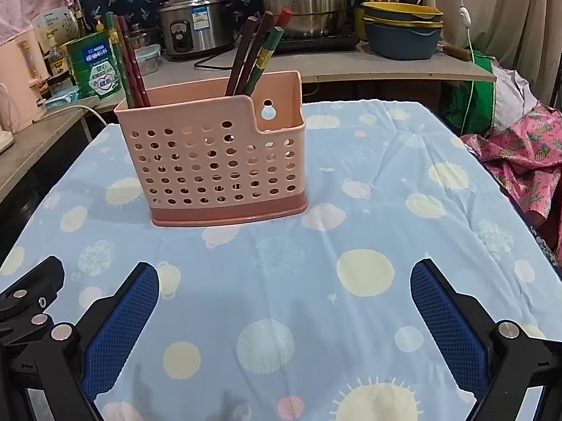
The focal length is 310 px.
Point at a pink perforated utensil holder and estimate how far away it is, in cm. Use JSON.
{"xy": [211, 156], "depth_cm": 29.9}
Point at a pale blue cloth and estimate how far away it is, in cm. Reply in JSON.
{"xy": [270, 313], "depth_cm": 24.8}
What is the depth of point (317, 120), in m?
0.534
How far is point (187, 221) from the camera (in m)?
0.344
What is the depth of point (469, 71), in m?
0.697
